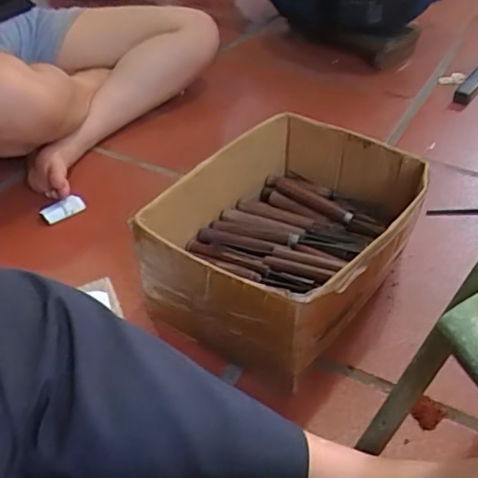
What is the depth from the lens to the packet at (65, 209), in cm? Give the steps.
Edge pixels: (42, 219), (83, 200)
True size parallel to the image plane: about 6.9 cm
Apparent size = sqrt((83 - 42)^2 + (219 - 200)^2) = 45 px
Focal length: about 550 px
Distance from the camera = focal length * true size / apparent size = 550 * 6.9 / 45 = 84.3 cm
